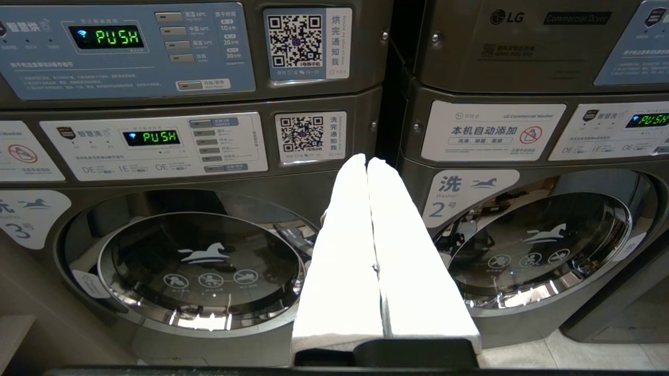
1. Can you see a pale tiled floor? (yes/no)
Yes.
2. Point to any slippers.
No slippers in view, so I can't say.
